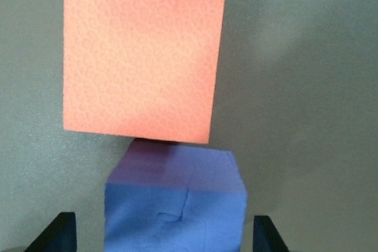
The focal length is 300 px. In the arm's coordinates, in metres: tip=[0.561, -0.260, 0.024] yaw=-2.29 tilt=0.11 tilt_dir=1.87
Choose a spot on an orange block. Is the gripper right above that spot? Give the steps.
Orange block: at (142, 56)
Going straight down, the gripper lands at: (165, 230)
Gap right in the picture ≈ -0.002 m
Gap up in the picture ≈ 0.092 m
Picture right, in the arm's axes = (cos(yaw), sin(yaw)) = (cos(-2.29), sin(-2.29)) = (-0.659, -0.752)
Picture up, in the arm's axes = (-sin(yaw), cos(yaw)) = (0.752, -0.659)
Move = gap right × picture right + gap up × picture up = -0.002 × (-0.659, -0.752) + 0.092 × (0.752, -0.659) = (0.071, -0.059) m
Target = tip + move = (0.561, -0.260) + (0.071, -0.059) = (0.632, -0.319) m
Distance to move = √(0.071² + (-0.059)²) = 0.092 m
Lined up (within 0.02 m)? 0.092 ≥ 0.02, so no
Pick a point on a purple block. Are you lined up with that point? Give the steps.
Purple block: at (173, 226)
Going straight down, the gripper lands at: (165, 230)
Gap right in the picture ≈ 0.007 m
Gap up in the picture ≈ 0.019 m
Picture right, in the arm's axes = (cos(yaw), sin(yaw)) = (cos(-2.29), sin(-2.29)) = (-0.659, -0.752)
Picture up, in the arm's axes = (-sin(yaw), cos(yaw)) = (0.752, -0.659)
Move = gap right × picture right + gap up × picture up = 0.007 × (-0.659, -0.752) + 0.019 × (0.752, -0.659) = (0.010, -0.018) m
Target = tip + move = (0.561, -0.260) + (0.010, -0.018) = (0.571, -0.278) m
Distance to move = √(0.010² + (-0.018)²) = 0.021 m
Lined up (within 0.02 m)? 0.021 ≥ 0.02, so no
